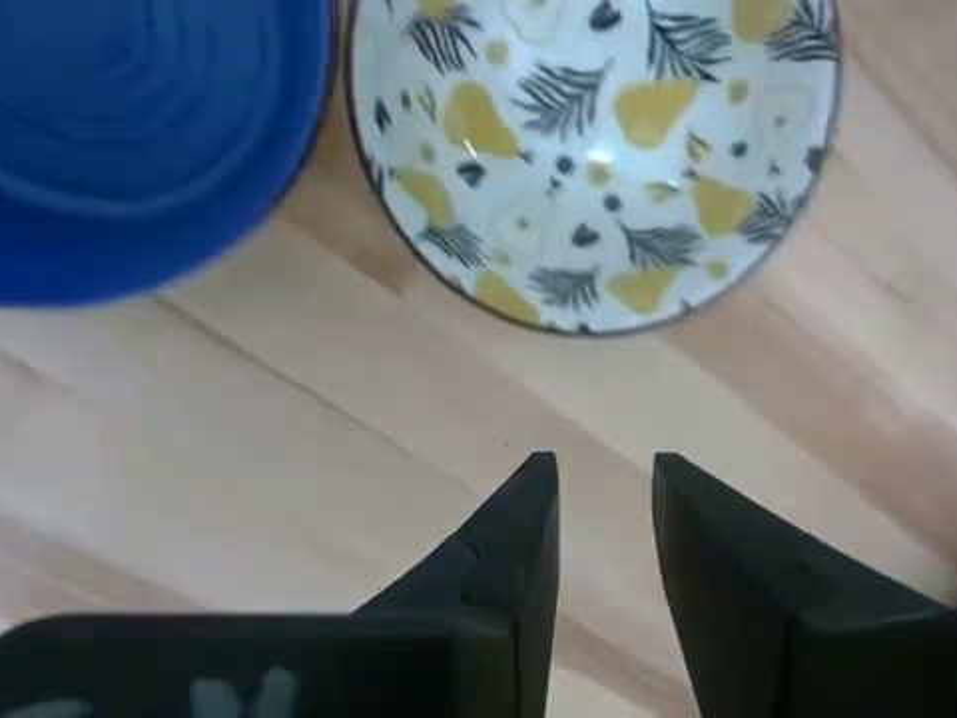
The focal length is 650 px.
[request] Along the viewing direction, how far away is the patterned bowl at (595, 132)? In m, please. Digits only.
[reply] 0.199
[request] Along the viewing direction, how far away is the blue bowl at (112, 116)? In m, please. Digits only.
[reply] 0.160
[request] lateral offset of the blue bowl at (112, 116) from the gripper fingers? In m, please. Digits only. Count left as positive.
[reply] 0.118
[request] Are the gripper and the patterned bowl at (595, 132) aligned to within 0.02 m?
[reply] Nope.
